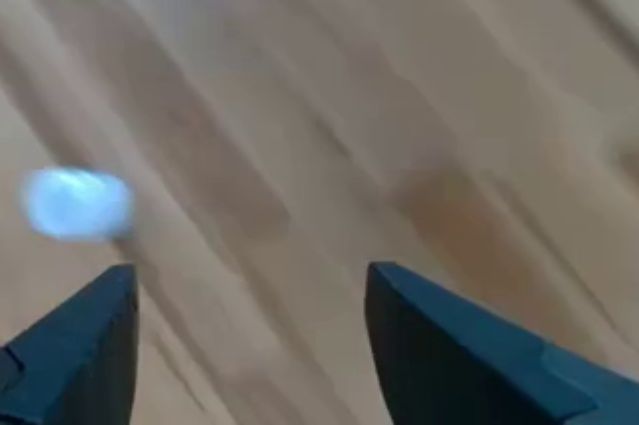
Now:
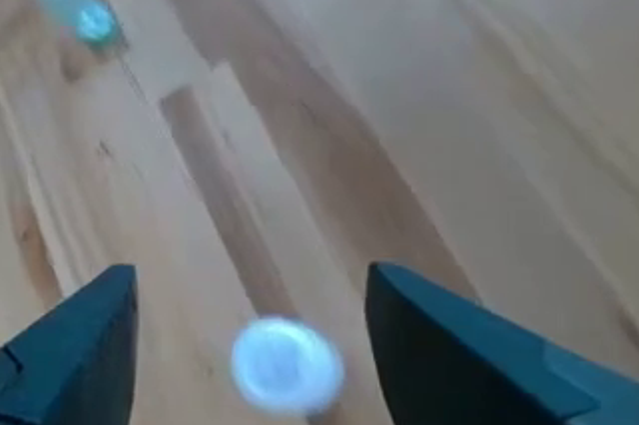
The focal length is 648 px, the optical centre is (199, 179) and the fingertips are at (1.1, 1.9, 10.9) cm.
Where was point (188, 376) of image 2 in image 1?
[13, 227]
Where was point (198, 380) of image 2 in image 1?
[21, 229]
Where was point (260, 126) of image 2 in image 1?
[41, 9]
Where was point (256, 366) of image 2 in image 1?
[53, 204]
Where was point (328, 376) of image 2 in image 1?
[123, 207]
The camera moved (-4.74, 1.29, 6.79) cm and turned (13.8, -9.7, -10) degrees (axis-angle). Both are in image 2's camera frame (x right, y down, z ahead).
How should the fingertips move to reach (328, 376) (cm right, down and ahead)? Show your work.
Match in image 1: (123, 207)
Lens distortion: small
Corrected for the turn = (123, 207) rotated by (-13.8, 9.7, 10) degrees = (214, 362)
Parallax in x = 214 - 328 = -114 px
Pixels from centre = 214 - 199 = 15 px
Depth = (focal length * move right - pixels from centre * move ahead) / parallax = (648 * (-4.74) - 15 * 6.79) / (-114) = (-3071.52 - 101.85) / (-114) = -3173.37 / (-114) = 27.8 cm
Right of the camera = (x - centre x) * depth / focal length = (328 - 199) * 27.8 / 648 = 5.5 cm
Down from the camera = (y - centre y) * depth / focal length = (376 - 179) * 27.8 / 648 = 8.5 cm
From the fingertips = (right, down, depth) - fingertips = (5.5, 8.5, 27.8) - (1.1, 1.9, 10.9) = (4.4, 6.6, 16.9) cm
Is that point where the fingertips would close? no
